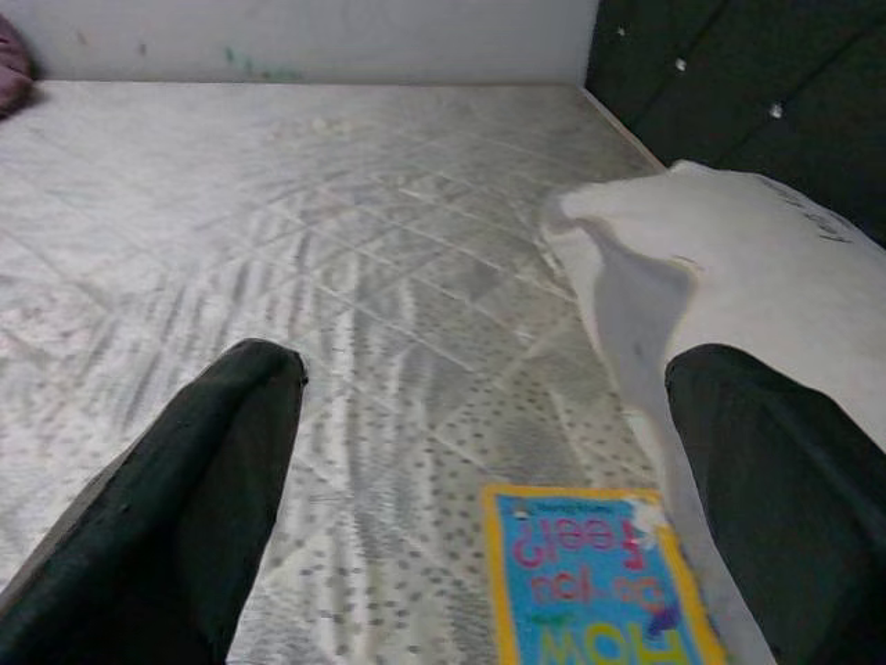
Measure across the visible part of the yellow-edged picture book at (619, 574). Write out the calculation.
Real size ≈ 16.2 cm
Opposite edges: (490, 574), (691, 574)
Apparent size = 691 - 490 = 201 px
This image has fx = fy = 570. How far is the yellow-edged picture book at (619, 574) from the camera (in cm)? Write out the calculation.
Distance from the camera = focal length × real size / apparent size = 570 × 16.2 / 201 = 45.9 cm
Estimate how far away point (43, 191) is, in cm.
88.0
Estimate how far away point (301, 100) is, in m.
1.253
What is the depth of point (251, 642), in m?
0.393
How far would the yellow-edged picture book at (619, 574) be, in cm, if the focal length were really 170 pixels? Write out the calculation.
Distance from the camera = focal length × real size / apparent size = 170 × 16.2 / 201 = 13.7 cm
